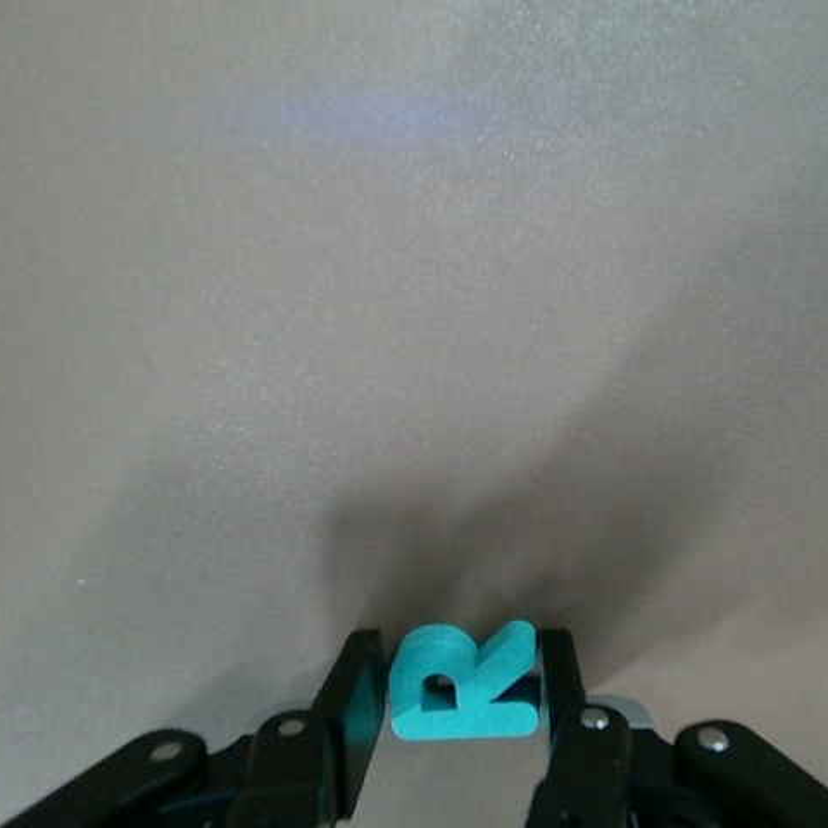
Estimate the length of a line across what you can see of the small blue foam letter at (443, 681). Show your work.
Real size ≈ 3.0 cm
Endpoints: (388, 683), (519, 679)
Size in pixels = √((519 − 388)² + (683 − 679)²) = 131 px
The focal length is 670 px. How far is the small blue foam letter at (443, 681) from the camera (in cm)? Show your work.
Depth = focal length × real size ÷ size in pixels = 670 × 3.0 ÷ 131 = 15.3 cm
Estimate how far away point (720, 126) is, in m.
0.133
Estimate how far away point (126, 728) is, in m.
0.163
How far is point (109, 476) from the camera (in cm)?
14.9
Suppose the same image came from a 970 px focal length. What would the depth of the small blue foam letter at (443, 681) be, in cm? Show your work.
Depth = focal length × real size ÷ size in pixels = 970 × 3.0 ÷ 131 = 22.2 cm
